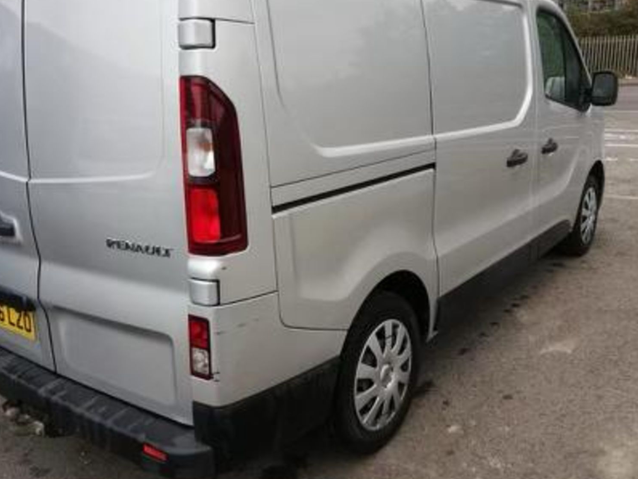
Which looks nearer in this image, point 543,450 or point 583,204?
point 543,450

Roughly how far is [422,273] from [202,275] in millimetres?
1345

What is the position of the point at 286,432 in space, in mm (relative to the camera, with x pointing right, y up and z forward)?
(-118, -691, 2517)

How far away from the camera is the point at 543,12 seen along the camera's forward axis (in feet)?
14.6

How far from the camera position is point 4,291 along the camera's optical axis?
280cm

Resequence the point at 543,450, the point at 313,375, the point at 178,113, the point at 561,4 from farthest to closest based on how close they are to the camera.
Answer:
1. the point at 561,4
2. the point at 543,450
3. the point at 313,375
4. the point at 178,113

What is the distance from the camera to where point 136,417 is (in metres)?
2.43

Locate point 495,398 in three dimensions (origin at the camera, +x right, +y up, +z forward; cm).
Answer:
(88, -80, 349)

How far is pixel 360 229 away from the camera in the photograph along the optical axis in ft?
8.85

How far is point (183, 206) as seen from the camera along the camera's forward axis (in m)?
2.14

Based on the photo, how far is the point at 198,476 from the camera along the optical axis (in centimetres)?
226

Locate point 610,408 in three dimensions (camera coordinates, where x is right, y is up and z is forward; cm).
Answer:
(139, -81, 334)

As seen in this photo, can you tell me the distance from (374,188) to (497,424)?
1.33 metres

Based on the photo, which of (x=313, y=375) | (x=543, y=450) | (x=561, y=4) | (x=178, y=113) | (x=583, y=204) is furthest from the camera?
(x=561, y=4)

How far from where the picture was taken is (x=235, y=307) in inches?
86.1

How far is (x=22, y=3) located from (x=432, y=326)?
2251 mm

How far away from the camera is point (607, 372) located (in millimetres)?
3703

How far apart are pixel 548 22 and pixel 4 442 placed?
403 centimetres

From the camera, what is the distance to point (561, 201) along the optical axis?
4927mm

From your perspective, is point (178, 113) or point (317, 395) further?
point (317, 395)

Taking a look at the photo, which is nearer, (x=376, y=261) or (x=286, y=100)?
(x=286, y=100)

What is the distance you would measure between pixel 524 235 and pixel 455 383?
116 centimetres

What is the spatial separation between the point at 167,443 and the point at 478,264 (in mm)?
2064
